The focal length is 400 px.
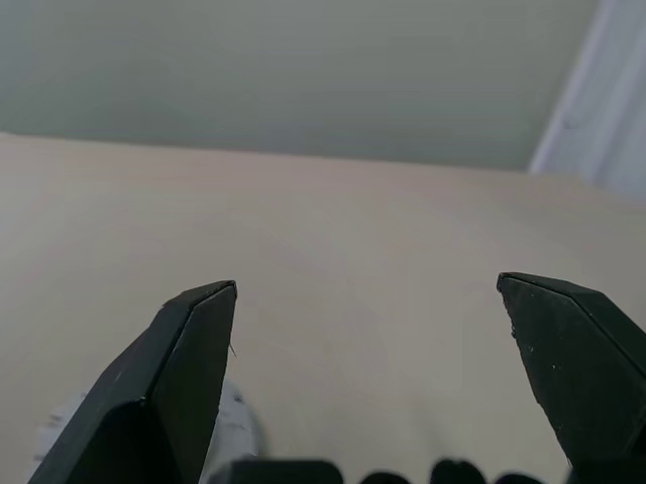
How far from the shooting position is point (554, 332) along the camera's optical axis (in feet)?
0.264

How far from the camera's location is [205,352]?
0.080m

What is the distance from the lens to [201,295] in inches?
3.34

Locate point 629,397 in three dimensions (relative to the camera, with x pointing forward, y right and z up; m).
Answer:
(0.064, 0.049, -0.025)

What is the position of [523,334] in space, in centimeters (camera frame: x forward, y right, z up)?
(9.3, 4.7, -2.1)

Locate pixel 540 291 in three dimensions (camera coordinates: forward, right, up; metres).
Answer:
(0.087, 0.048, -0.011)

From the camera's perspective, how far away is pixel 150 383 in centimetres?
6.0

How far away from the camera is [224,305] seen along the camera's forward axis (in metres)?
0.096

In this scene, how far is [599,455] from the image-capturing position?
6.6cm

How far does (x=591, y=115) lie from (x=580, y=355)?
1042mm

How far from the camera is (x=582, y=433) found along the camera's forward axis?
2.79 inches

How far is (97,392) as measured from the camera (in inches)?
2.39

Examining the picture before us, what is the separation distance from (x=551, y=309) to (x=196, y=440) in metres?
0.074

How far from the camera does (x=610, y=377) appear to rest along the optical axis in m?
0.065
